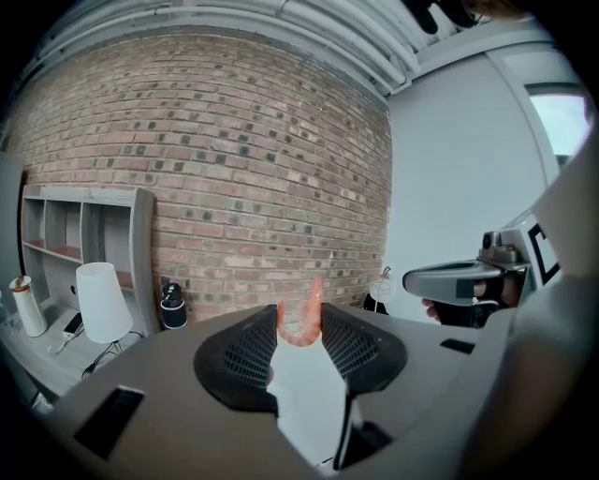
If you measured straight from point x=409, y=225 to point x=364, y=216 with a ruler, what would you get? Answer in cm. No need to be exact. 37 centimetres.
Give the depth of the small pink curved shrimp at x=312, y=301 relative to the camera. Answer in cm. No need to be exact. 11 centimetres.
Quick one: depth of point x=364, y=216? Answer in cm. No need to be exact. 85 centimetres.
